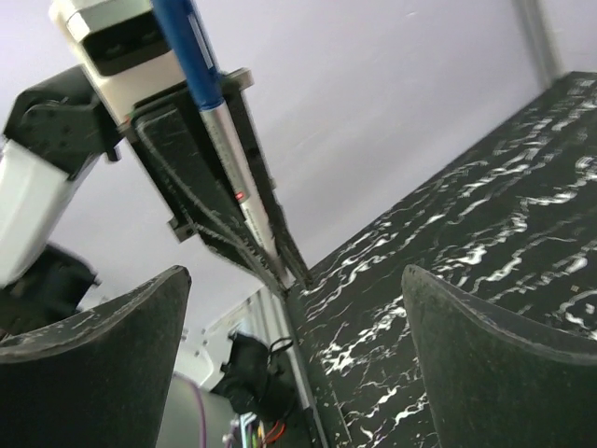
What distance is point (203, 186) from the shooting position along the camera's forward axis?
20.0cm

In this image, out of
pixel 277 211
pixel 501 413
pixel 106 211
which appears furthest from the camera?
pixel 106 211

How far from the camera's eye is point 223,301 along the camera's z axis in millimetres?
840

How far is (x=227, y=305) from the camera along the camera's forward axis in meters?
0.848

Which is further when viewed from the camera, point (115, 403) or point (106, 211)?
point (106, 211)

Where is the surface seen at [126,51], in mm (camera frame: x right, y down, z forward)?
(-83, -83, 171)

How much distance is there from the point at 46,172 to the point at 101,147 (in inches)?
2.26

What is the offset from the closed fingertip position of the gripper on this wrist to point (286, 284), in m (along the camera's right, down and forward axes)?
(-0.007, 0.013, 0.061)

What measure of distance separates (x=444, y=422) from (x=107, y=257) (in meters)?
0.754

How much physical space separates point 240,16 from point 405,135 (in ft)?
1.255

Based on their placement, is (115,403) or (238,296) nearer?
(115,403)

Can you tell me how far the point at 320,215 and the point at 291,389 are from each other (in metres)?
0.361

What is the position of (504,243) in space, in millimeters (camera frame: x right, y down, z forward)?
(300, 22, 538)

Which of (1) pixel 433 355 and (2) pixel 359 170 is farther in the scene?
(2) pixel 359 170

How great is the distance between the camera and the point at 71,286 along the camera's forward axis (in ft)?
1.383

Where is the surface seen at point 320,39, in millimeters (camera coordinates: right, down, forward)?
(32, -330, 637)

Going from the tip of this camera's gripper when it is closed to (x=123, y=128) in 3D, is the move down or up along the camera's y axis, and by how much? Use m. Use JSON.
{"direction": "up", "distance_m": 0.072}

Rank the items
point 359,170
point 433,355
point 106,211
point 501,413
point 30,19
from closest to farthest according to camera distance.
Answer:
point 501,413
point 433,355
point 30,19
point 106,211
point 359,170

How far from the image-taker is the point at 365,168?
0.760 metres

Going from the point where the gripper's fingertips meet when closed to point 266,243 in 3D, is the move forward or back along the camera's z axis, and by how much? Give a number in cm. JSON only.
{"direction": "forward", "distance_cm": 5.1}

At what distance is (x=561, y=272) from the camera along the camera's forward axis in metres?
0.457

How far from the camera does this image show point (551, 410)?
6.2 centimetres

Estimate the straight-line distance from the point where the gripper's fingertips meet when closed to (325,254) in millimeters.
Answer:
644

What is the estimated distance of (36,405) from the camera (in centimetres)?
6.2

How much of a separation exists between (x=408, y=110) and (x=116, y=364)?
0.738 metres

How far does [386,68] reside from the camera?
68.2cm

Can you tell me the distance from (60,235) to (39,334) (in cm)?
72.1
